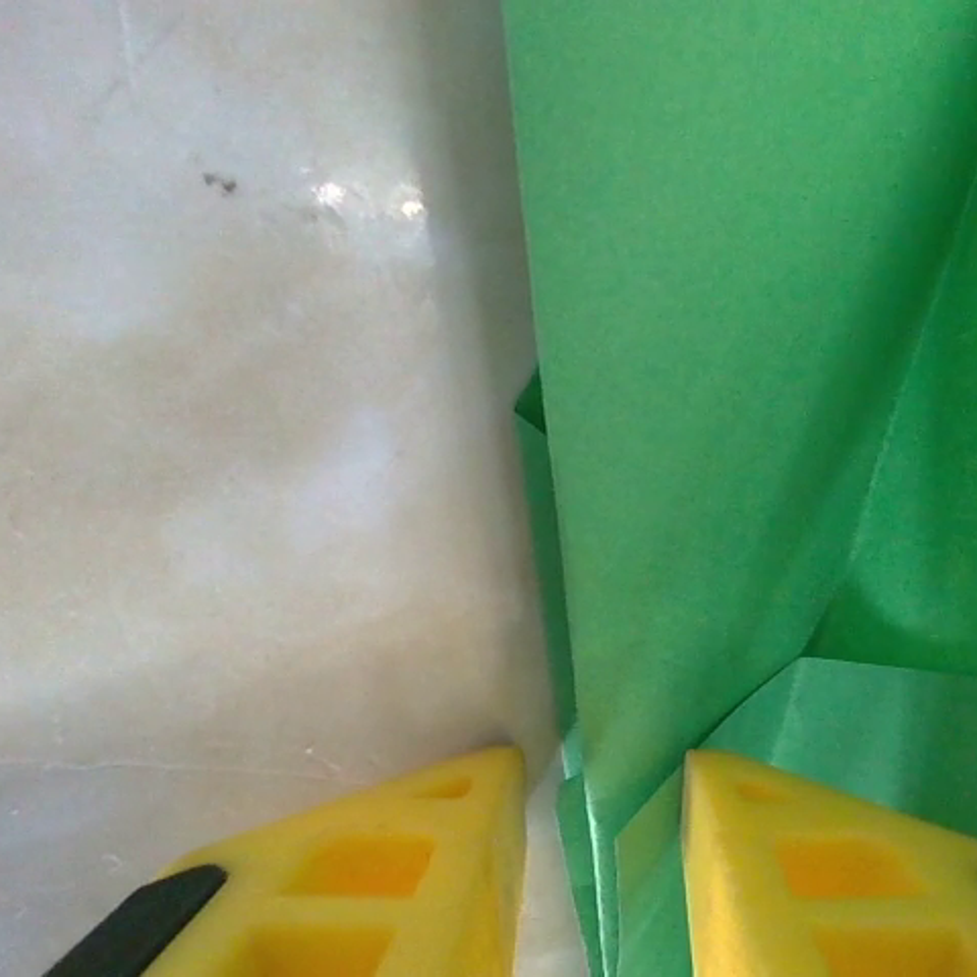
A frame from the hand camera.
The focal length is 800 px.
In gripper coordinates, how is the green sheet at pixel (x=776, y=408) offset from the fingertips? Answer in cm.

About 1.9 cm to the right, 4.2 cm up and 1.4 cm forward.

